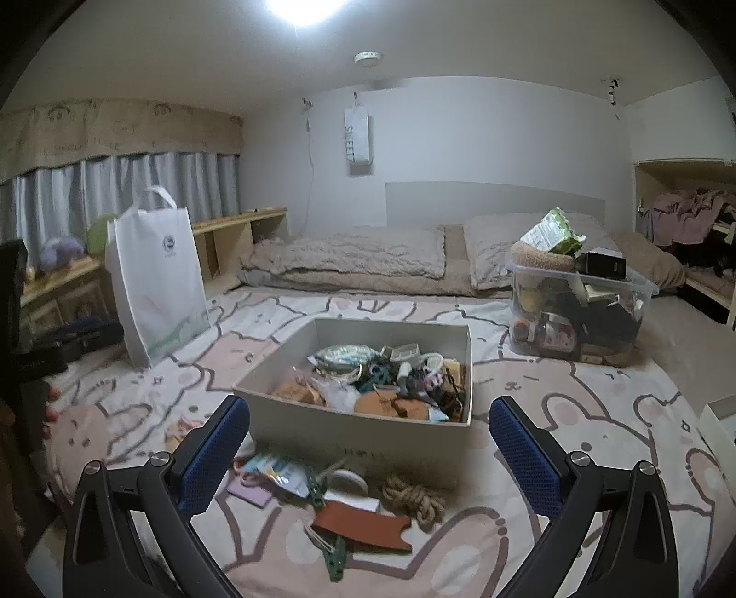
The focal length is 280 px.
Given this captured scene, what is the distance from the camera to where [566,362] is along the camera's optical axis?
0.521 meters

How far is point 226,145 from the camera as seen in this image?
1242mm

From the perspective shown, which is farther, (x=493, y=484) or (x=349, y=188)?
(x=349, y=188)

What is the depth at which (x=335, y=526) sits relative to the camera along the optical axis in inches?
9.56

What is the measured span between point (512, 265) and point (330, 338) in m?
0.410

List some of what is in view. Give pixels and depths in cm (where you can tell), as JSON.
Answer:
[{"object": "green clip", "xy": [335, 560]}, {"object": "rope coil", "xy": [414, 503]}, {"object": "white cardboard box", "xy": [295, 416], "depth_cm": 32.3}, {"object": "small white tray", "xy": [720, 421]}]

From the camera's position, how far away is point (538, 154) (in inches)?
40.67

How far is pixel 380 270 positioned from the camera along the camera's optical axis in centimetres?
102.3

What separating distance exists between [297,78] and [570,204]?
4.798ft

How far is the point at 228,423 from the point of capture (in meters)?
0.089

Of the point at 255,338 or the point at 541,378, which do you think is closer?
the point at 541,378

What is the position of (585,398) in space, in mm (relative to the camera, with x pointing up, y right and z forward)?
(-153, 402, 404)

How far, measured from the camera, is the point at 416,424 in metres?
0.272

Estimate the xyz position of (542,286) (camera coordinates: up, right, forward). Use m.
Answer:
(0.064, 0.366, 0.525)

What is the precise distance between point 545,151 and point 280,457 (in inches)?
60.88

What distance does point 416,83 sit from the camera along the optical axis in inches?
40.50

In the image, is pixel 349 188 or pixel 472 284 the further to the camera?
pixel 349 188

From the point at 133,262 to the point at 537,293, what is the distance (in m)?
0.923
